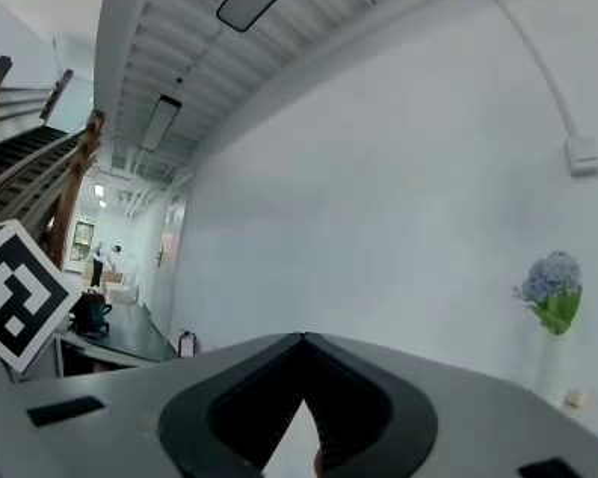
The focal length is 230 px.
The z-distance from the camera to the surface at (311, 21) is 1.1 metres.
Checking the surface at (191, 199) against the surface at (156, 68), the farther from the camera turns out to be the surface at (191, 199).
Measured point to point, the surface at (156, 68) and the surface at (191, 199) are 1.4 metres apart.
In terms of distance to the camera, between the surface at (382, 333) and the surface at (251, 88) the larger belongs to the surface at (251, 88).
Of the surface at (225, 202) and the surface at (320, 145), the camera is closer to the surface at (320, 145).
